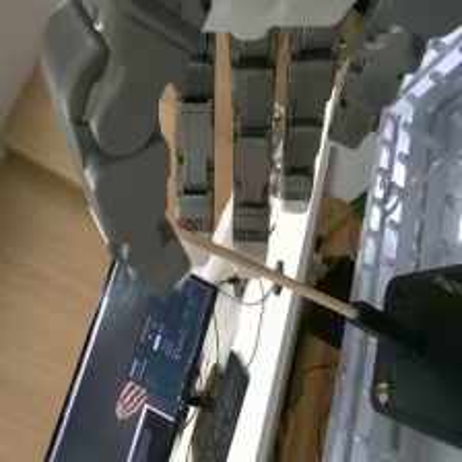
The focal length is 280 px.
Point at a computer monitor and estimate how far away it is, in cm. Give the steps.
Pixel: (133, 380)
Opposite edges: (81, 354), (188, 391)
Size in pixels = sqrt((188 - 81)^2 + (391 - 354)^2) = 113 px
Physical size: about 32.8 cm
Distance = focal length * physical size / size in pixels = 280 * 32.8 / 113 = 81.3 cm
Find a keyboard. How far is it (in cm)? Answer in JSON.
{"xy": [213, 430], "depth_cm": 70.9}
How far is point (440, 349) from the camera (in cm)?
15.3
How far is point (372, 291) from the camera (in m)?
0.24
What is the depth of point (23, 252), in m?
2.44
